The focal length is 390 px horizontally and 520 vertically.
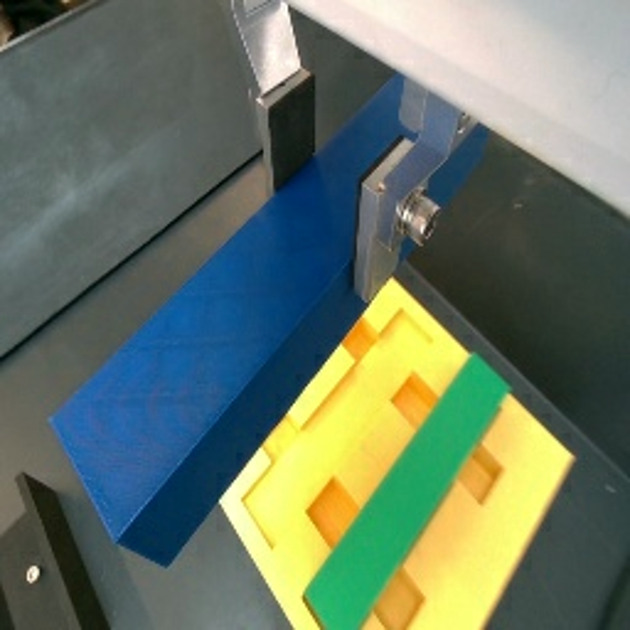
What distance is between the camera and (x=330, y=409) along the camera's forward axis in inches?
13.72

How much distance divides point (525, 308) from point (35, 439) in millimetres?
503

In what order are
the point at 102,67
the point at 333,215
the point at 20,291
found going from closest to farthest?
the point at 333,215
the point at 20,291
the point at 102,67

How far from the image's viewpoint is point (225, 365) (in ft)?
0.370

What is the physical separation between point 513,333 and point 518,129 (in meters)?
0.379

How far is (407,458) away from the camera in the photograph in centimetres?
29.3

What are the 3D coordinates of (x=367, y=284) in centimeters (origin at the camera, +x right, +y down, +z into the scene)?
(2.0, -0.8, 12.8)

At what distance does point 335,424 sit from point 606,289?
0.239m

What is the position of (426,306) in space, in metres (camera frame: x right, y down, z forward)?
(0.137, -0.007, 0.442)

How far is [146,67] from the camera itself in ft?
1.586

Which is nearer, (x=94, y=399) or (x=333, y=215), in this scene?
(x=94, y=399)

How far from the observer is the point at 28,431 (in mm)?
395

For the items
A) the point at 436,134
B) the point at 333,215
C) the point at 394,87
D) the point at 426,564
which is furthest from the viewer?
the point at 426,564

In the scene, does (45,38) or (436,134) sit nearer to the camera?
(436,134)

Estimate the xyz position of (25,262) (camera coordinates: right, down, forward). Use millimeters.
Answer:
(-323, -45, 435)

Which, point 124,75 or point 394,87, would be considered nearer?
point 394,87

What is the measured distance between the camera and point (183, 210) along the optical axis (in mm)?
512

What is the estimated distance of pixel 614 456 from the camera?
1.179 ft

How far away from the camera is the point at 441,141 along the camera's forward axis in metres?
0.105

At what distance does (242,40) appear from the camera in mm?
116

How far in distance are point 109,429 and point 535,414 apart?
402 mm

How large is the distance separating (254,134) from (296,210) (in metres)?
0.451

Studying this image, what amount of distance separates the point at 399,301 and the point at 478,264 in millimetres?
89
